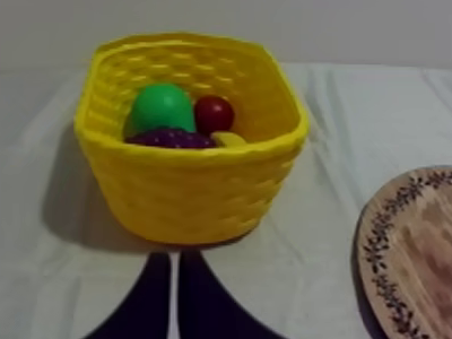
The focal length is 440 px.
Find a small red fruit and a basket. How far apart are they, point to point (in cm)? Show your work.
Small red fruit: pixel (214, 114), depth ≈ 48.2 cm
Basket: pixel (191, 199), depth ≈ 34.8 cm
Offset across the image ≈ 9.0 cm
Depth offset = 48.2 - 34.8 = 13.4 cm
Straight-line distance = √(offset across the image² + depth offset²) = √(9.0² + 13.4²) = 16.1 cm
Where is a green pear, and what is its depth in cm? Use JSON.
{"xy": [161, 109], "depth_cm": 45.0}
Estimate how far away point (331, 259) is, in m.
0.343
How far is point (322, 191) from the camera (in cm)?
41.2
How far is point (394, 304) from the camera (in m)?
0.296
